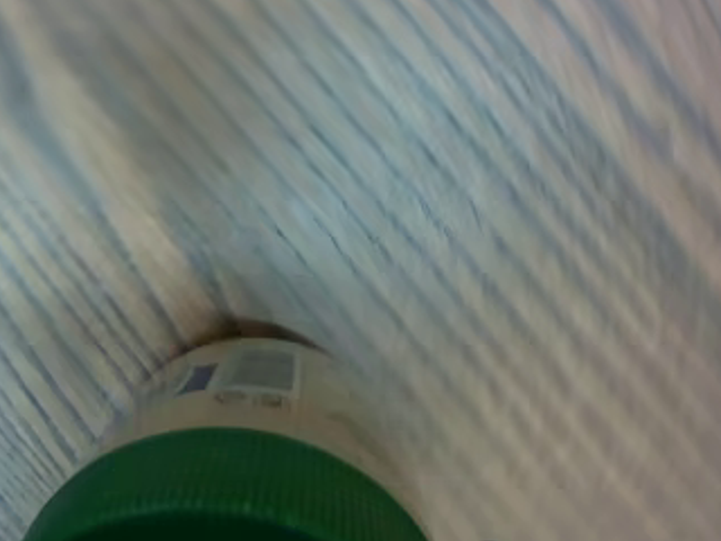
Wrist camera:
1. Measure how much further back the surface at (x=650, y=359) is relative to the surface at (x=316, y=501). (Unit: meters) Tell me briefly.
0.111 meters, approximately.
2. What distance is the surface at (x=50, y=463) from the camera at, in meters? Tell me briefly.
About 0.158 meters from the camera.
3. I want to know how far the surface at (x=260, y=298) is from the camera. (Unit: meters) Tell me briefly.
It's roughly 0.164 meters from the lens.
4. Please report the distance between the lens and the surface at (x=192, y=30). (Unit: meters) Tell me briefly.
0.151 meters.
